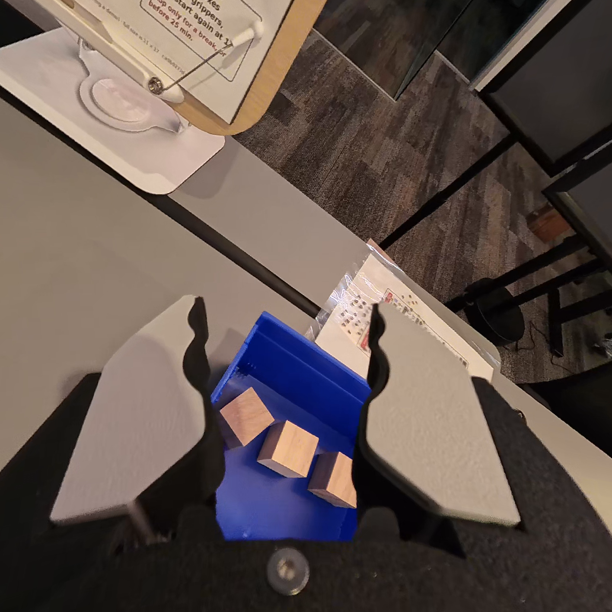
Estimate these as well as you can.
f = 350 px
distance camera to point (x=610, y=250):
60.9 centimetres
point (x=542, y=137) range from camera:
78.2 centimetres
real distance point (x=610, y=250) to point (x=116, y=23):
73.7 centimetres
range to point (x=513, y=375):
183.4 centimetres
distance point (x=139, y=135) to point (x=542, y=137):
79.1 centimetres
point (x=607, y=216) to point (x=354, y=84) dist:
215.0 centimetres
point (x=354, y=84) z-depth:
233.5 centimetres
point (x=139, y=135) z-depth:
42.5 centimetres
